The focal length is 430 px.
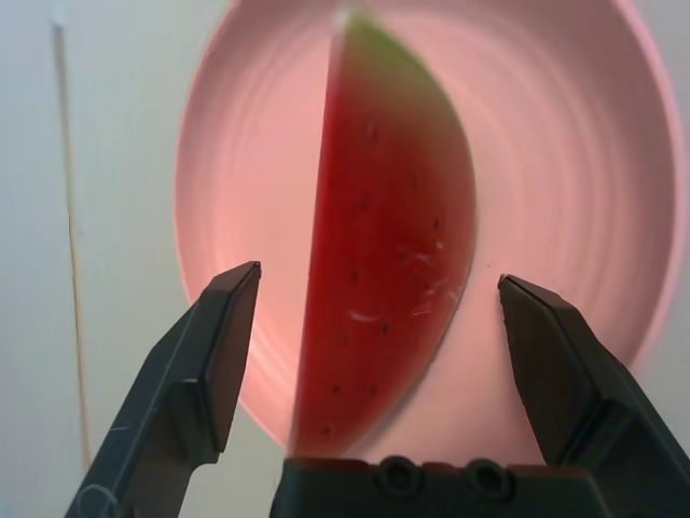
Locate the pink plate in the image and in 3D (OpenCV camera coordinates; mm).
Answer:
(561, 141), at (63, -35, 123)

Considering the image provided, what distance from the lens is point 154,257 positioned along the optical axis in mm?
269

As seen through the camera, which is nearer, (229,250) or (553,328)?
(553,328)

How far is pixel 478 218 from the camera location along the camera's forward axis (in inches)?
5.49

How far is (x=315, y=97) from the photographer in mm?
176

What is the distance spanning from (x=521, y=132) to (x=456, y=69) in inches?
1.19

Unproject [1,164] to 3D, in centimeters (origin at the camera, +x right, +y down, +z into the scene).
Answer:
(-32.2, -9.1, 39.6)

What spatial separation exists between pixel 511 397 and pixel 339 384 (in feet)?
0.193

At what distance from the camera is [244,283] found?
0.356 feet

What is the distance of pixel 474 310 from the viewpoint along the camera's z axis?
144mm

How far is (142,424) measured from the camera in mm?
69

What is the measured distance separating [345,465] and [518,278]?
3.41 inches

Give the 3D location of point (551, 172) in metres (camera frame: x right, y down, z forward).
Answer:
(0.061, -0.026, 0.125)

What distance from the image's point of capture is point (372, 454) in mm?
172

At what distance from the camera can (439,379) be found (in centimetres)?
15.5

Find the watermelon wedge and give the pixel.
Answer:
[394, 227]

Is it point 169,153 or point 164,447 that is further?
point 169,153

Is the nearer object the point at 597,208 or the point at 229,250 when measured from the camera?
the point at 597,208

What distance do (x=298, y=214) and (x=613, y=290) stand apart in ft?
0.406
